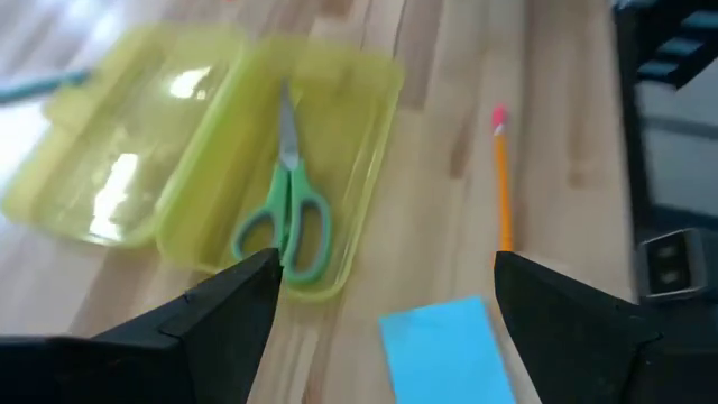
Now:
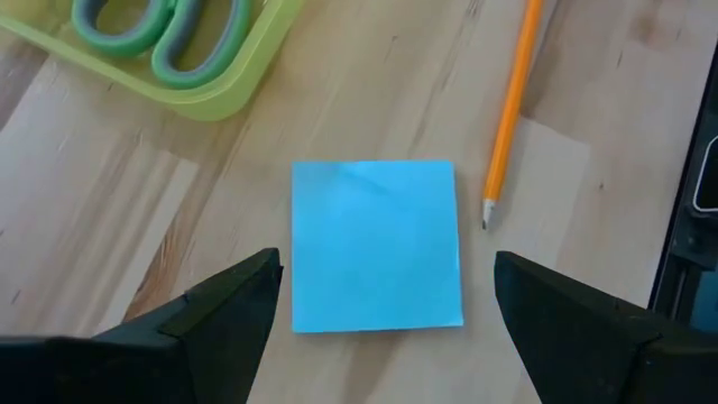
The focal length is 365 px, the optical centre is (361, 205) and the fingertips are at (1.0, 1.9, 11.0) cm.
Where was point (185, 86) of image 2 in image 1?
[305, 283]
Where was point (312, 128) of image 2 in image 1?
[385, 292]
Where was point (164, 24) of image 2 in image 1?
[285, 242]
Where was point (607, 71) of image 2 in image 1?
[561, 211]
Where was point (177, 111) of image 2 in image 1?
[301, 299]
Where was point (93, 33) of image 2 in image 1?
[240, 254]
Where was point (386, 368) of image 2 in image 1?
out of view
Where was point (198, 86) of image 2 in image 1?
[315, 282]
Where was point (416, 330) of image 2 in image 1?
out of view
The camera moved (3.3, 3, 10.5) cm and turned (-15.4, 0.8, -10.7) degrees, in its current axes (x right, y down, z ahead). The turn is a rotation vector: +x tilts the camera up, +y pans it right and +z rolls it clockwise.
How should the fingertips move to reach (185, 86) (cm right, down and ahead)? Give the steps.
In image 1: (305, 283)
Lens distortion: small
Without the rotation = (305, 283) rotated by (15.4, -0.8, 10.7) degrees = (297, 172)
Disparity in x = 297 - 185 = 112 px
Pixels from centre = 297 - 361 = -64 px
Depth = (focal length * move right - pixels from centre * move ahead) / disparity = (365 * 3.3 - (-64) * 10.5) / 112 = (1204.5 - (-672)) / 112 = 1876.5 / 112 = 16.8 cm
Right of the camera = (x - centre x) * depth / focal length = (185 - 361) * 16.8 / 365 = -8.1 cm
Down from the camera = (y - centre y) * depth / focal length = (86 - 205) * 16.8 / 365 = -5.5 cm
From the fingertips = (right, down, depth) - fingertips = (-8.1, -5.5, 16.8) - (1.0, 1.9, 11.0) = (-9.1, -7.4, 5.8) cm
Would the fingertips close on that exact spot? no
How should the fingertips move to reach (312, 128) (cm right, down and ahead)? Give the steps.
In image 1: (385, 292)
Lens distortion: small
Without the rotation = (385, 292) rotated by (15.4, -0.8, 10.7) degrees = (372, 195)
Disparity in y = 195 - 128 = 67 px
Pixels from centre = 195 - 205 = -10 px
Depth = (focal length * move down - pixels from centre * move ahead) / disparity = (365 * 3 - (-10) * 10.5) / 67 = (1095 - (-105)) / 67 = 1200 / 67 = 17.9 cm
Right of the camera = (x - centre x) * depth / focal length = (312 - 361) * 17.9 / 365 = -2.4 cm
Down from the camera = (y - centre y) * depth / focal length = (128 - 205) * 17.9 / 365 = -3.8 cm
From the fingertips = (right, down, depth) - fingertips = (-2.4, -3.8, 17.9) - (1.0, 1.9, 11.0) = (-3.4, -5.7, 6.9) cm
Would the fingertips close on that exact spot? no
